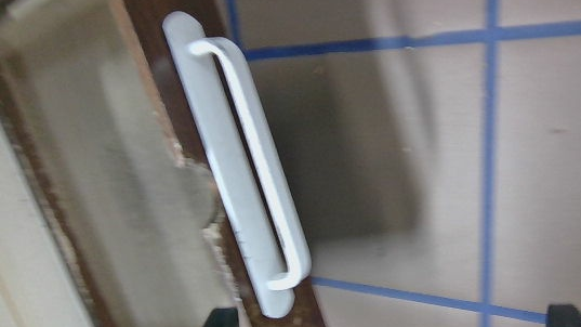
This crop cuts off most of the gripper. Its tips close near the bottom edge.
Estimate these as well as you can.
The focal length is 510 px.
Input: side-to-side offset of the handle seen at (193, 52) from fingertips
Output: 111 mm left.
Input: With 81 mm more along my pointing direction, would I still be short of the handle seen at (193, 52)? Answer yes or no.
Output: Yes.
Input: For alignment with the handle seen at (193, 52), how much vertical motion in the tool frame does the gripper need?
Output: 90 mm up.
